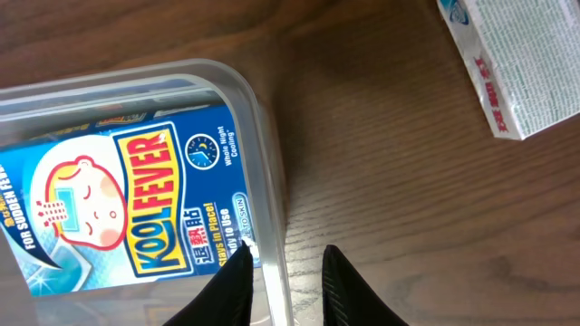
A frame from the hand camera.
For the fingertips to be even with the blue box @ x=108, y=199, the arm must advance 0.083 meters.
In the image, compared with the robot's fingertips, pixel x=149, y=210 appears higher.
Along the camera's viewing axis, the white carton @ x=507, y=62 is 0.150 meters out.
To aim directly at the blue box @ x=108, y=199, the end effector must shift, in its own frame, down.
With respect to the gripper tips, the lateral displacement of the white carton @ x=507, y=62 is 0.113 meters right.
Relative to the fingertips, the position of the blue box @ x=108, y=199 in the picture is higher.
